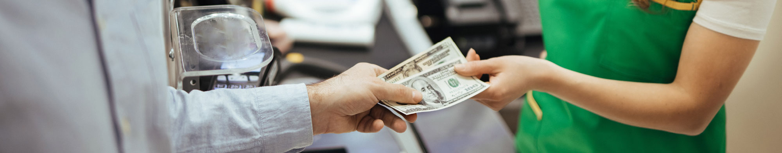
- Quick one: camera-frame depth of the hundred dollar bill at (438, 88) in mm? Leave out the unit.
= 345
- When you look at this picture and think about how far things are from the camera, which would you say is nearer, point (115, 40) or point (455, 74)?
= point (115, 40)
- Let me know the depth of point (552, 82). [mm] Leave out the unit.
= 314
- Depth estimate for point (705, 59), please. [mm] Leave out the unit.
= 266
